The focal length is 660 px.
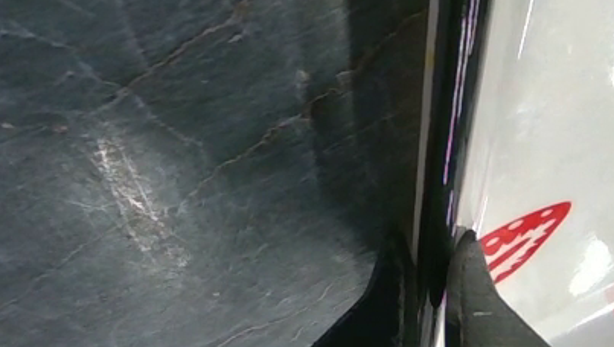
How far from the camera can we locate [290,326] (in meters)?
0.157

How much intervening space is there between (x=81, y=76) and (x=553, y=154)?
9.8cm

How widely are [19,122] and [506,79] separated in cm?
7.6

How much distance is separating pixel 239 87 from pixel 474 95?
0.137ft

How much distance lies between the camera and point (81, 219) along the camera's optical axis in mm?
107

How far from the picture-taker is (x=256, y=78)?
0.098 metres

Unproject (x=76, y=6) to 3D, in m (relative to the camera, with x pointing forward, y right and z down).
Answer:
(0.081, -0.025, -0.019)

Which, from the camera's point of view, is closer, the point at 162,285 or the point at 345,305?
the point at 162,285

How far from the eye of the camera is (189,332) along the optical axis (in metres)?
0.143

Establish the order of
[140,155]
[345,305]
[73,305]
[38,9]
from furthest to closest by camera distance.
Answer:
[345,305]
[73,305]
[140,155]
[38,9]

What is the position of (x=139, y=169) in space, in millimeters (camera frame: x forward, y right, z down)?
(104, -24, -1)

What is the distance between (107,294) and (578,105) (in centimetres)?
9.7

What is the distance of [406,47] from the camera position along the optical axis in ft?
0.338

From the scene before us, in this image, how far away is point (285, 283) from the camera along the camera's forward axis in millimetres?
143

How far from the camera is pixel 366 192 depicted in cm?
12.8

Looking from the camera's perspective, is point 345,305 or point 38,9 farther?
point 345,305

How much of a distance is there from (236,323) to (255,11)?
80 millimetres

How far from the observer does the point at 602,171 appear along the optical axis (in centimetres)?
15.6

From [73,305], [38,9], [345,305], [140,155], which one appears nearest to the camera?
[38,9]

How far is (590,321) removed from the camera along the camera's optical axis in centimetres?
24.6

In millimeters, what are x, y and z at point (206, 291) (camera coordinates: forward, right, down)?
(134, -19, 23)

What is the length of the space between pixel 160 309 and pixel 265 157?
0.135 feet

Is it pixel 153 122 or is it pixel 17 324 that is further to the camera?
pixel 17 324
